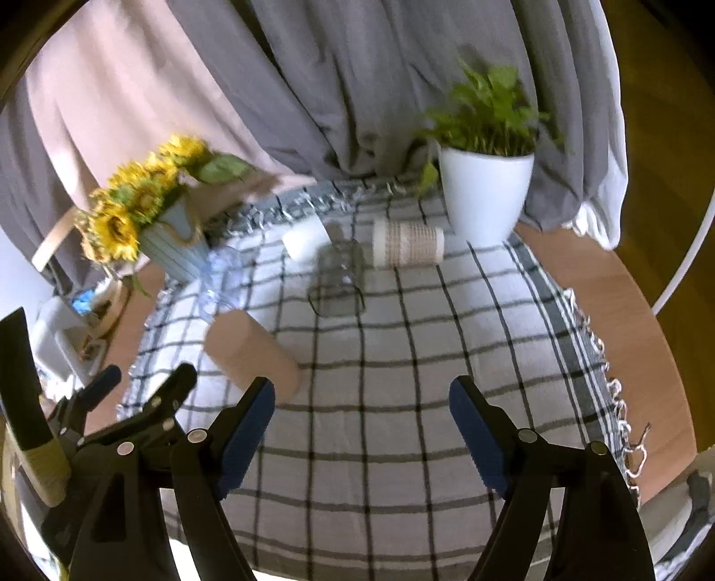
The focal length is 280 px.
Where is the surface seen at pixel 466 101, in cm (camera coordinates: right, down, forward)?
(11.8, -22.9, 22.6)

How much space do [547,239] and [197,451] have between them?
0.511 meters

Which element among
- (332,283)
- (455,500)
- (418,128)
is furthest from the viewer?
(418,128)

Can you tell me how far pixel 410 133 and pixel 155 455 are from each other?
50.8cm

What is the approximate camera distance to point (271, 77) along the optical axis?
30.6cm

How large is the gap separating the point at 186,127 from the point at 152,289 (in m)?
0.373

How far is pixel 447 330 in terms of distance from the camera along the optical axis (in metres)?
0.315

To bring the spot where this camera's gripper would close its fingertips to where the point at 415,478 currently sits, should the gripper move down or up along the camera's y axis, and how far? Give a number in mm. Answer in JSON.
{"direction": "down", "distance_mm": 125}

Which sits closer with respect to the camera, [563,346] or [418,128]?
[563,346]

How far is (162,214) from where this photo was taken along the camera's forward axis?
13.75 inches

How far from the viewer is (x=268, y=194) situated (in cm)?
54.2

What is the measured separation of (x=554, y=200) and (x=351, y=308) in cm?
38.3

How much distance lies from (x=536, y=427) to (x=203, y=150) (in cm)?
65.3

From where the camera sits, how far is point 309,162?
474mm

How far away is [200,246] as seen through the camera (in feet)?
1.519

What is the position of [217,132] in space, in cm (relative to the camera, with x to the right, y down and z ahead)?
(-27.3, -33.3, 39.5)

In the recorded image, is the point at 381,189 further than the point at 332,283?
Yes

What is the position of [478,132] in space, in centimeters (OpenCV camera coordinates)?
(15.7, -23.2, 28.8)

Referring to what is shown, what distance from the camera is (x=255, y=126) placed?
45.1 centimetres

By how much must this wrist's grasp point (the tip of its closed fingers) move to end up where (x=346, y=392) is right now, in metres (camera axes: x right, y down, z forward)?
(-0.017, 0.057, 0.163)

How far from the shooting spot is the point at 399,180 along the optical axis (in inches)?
19.29

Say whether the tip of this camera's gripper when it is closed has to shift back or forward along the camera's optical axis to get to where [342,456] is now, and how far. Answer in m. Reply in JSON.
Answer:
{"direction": "forward", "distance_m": 0.118}

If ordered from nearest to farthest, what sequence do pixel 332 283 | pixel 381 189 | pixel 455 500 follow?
pixel 455 500 → pixel 332 283 → pixel 381 189

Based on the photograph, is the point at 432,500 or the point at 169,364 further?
the point at 169,364

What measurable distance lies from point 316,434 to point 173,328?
334mm

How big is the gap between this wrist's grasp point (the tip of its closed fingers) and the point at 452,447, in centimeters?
16.8

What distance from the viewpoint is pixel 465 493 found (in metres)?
0.201
